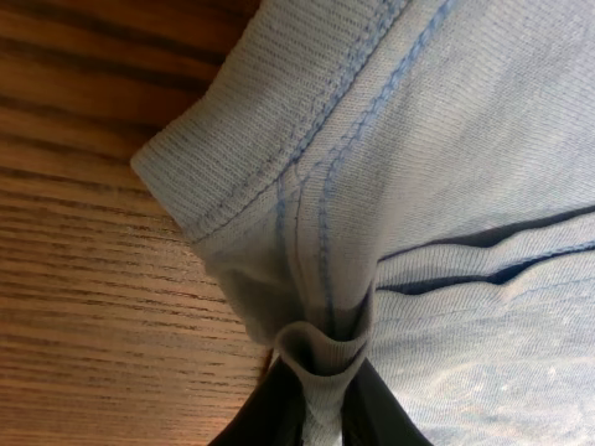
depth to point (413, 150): 7.3 centimeters
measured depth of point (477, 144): 7.4 centimeters
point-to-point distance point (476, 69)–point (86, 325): 9.8 centimeters
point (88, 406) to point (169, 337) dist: 3.6 centimeters
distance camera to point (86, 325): 9.5 centimeters
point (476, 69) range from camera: 6.6 centimeters
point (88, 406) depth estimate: 11.2 centimeters
